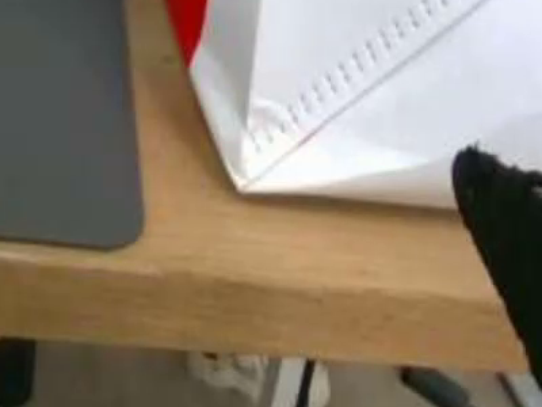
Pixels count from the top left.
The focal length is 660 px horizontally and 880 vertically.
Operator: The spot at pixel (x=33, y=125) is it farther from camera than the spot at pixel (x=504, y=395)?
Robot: no
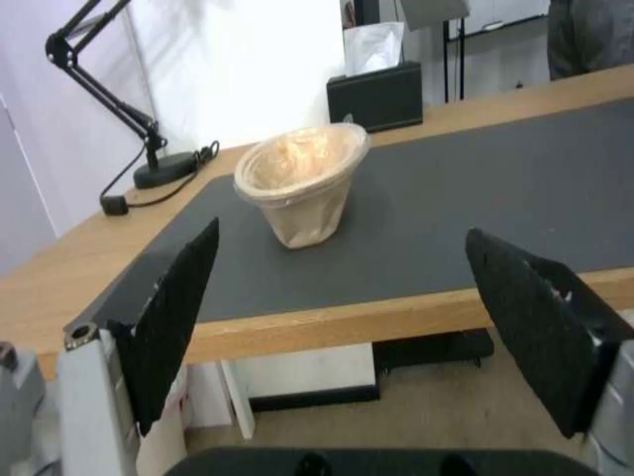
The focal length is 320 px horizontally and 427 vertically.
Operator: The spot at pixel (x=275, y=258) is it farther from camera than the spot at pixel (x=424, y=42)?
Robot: no
